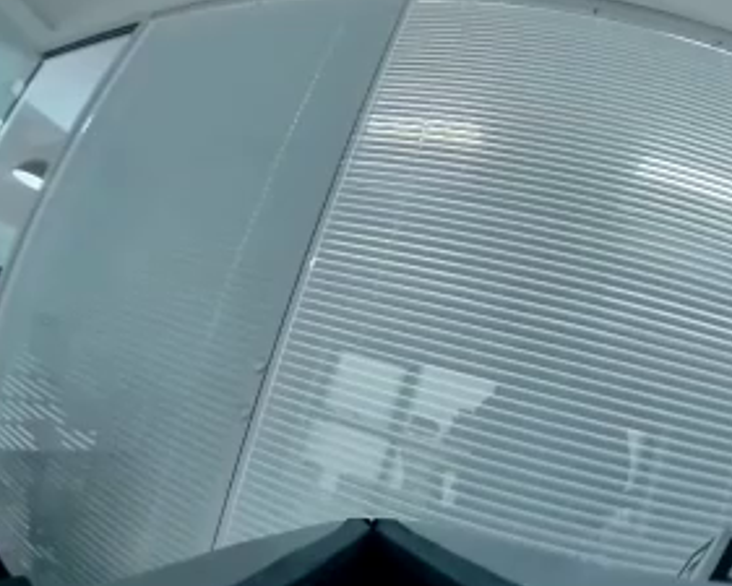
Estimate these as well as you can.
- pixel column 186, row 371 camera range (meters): 0.825
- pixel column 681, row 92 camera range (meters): 0.780
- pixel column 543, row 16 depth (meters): 0.946
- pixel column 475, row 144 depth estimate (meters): 0.848
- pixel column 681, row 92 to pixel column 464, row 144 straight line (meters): 0.583
